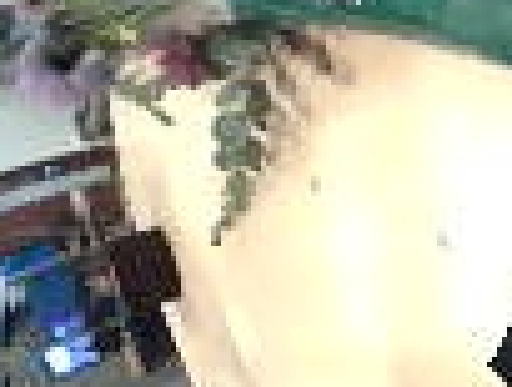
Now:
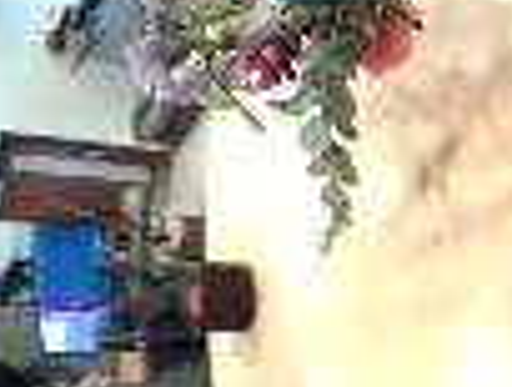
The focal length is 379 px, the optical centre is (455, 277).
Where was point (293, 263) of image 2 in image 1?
[186, 210]
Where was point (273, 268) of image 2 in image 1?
[177, 222]
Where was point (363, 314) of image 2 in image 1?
[245, 245]
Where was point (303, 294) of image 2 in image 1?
[201, 240]
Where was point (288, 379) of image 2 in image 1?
[221, 337]
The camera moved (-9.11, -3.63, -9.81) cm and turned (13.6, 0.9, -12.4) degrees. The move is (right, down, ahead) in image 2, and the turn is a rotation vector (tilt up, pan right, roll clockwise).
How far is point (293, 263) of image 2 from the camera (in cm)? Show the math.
Same point in image 1: (186, 210)
Lens distortion: too large to triangulate
Depth by eye ≈ 50.6 cm
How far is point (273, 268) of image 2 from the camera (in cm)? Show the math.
Same point in image 1: (177, 222)
Lens distortion: too large to triangulate
Depth by eye ≈ 54.1 cm
